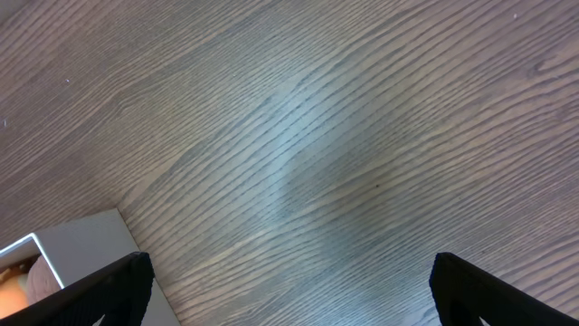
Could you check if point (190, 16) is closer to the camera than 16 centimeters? No.
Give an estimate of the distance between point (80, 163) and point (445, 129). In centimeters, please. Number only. 41.6
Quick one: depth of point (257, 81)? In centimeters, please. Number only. 32.2
